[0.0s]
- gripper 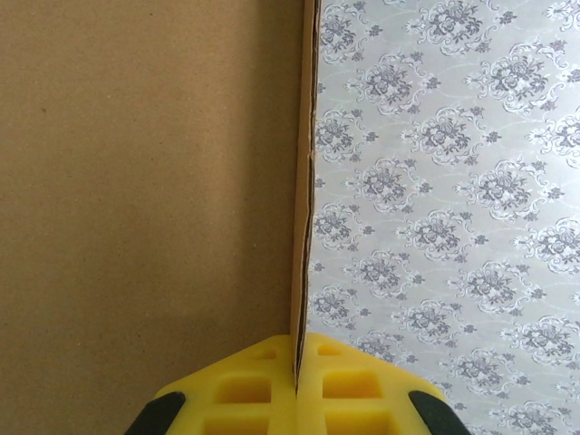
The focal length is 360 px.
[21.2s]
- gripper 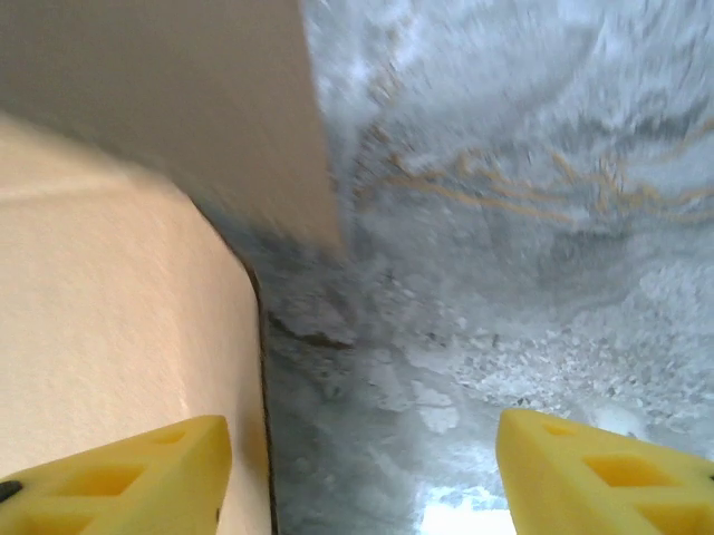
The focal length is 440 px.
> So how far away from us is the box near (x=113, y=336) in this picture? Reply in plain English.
I'd say 17.2 centimeters.
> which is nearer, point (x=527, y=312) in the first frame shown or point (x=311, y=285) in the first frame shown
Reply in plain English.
It looks like point (x=527, y=312) in the first frame shown is nearer.
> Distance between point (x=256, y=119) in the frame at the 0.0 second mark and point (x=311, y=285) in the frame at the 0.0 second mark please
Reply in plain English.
Straight line: 39.3 centimeters.
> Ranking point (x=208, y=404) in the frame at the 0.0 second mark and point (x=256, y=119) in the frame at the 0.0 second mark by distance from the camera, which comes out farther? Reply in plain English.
Point (x=256, y=119) in the frame at the 0.0 second mark lies farther out.
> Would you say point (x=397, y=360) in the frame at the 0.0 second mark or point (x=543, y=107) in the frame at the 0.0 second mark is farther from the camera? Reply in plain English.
Point (x=397, y=360) in the frame at the 0.0 second mark sits farther back.
